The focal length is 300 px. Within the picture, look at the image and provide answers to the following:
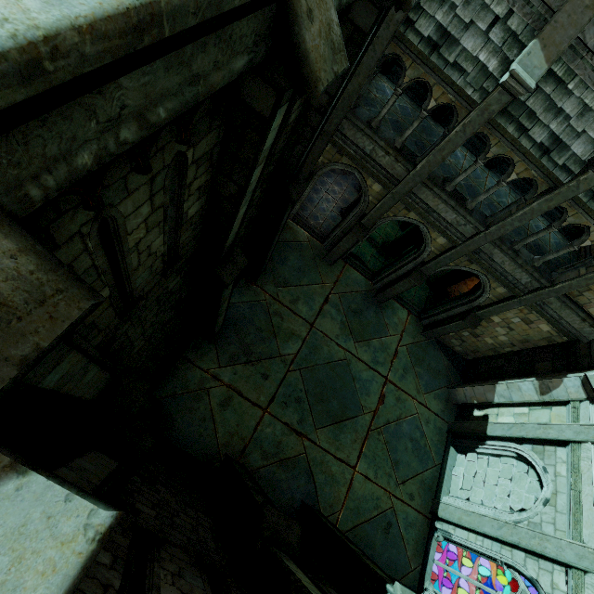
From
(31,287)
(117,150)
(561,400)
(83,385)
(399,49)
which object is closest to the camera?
(31,287)

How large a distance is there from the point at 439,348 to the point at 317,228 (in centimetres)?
888

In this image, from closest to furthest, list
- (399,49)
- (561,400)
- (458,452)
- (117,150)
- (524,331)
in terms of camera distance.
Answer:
(117,150), (399,49), (561,400), (524,331), (458,452)

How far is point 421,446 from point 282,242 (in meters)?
11.0

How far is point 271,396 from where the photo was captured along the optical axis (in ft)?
36.9

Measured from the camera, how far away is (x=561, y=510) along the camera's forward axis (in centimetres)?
904

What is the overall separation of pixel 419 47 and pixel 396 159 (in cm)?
290

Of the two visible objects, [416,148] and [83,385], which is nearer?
[83,385]

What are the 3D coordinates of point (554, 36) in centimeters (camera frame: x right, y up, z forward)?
(566, 572, 653)

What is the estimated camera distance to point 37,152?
139 centimetres

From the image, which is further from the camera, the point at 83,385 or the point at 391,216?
the point at 391,216

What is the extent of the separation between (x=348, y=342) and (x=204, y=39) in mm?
12447

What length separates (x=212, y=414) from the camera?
1023 cm

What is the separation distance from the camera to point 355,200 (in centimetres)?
1530

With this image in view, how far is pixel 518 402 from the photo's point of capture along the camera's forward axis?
11898mm

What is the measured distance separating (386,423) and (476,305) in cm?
642

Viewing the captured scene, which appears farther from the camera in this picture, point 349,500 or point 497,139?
point 349,500

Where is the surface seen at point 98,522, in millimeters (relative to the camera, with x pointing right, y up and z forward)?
(-751, -853, 1126)

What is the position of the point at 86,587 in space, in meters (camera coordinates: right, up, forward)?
(-1.59, -2.20, 2.25)

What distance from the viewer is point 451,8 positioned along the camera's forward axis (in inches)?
276

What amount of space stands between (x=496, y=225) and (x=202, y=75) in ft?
34.0

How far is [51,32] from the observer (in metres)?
1.01

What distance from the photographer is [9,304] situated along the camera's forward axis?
3.82 feet
